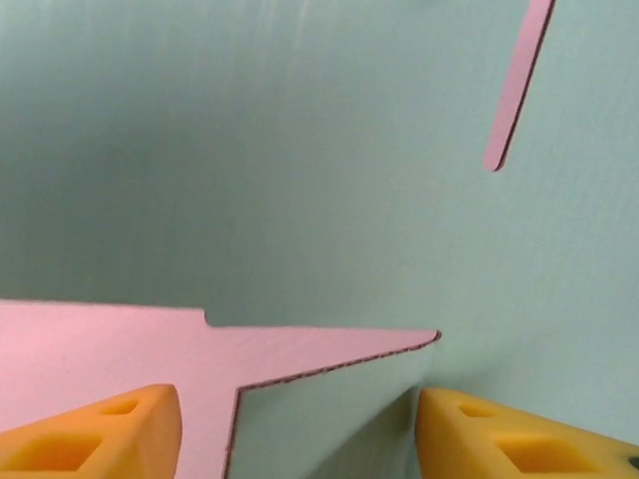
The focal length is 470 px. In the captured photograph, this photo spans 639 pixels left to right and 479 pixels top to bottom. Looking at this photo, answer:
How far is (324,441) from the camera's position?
3.59 inches

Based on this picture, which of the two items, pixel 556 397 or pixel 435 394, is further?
pixel 556 397

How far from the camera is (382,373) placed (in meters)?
0.092

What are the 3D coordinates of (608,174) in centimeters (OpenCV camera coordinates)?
(6.0, -1.3, 9.8)

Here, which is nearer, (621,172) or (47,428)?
(47,428)

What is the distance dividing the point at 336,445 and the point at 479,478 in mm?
34

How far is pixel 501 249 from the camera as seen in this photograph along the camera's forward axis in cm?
9.4

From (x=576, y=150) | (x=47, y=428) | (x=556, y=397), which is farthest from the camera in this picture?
(x=556, y=397)

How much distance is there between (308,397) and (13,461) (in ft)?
0.155

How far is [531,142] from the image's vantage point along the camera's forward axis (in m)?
0.090

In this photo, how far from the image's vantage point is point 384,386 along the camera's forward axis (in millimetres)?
93

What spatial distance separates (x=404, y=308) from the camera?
0.294ft

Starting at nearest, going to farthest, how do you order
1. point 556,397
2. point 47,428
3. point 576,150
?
point 47,428
point 576,150
point 556,397

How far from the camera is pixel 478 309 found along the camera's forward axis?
95 millimetres

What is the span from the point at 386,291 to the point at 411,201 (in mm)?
17

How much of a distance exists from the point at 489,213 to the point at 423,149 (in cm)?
2.0

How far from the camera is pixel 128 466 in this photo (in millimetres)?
66

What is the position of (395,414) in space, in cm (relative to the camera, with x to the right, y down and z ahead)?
(1.5, 3.5, 9.6)

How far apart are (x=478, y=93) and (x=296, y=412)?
66mm

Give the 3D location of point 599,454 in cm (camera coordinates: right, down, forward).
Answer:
(3.9, 3.0, 6.7)

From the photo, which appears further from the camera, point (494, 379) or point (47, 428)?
point (494, 379)

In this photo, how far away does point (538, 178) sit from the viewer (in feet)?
0.305

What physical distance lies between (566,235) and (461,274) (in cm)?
2.6
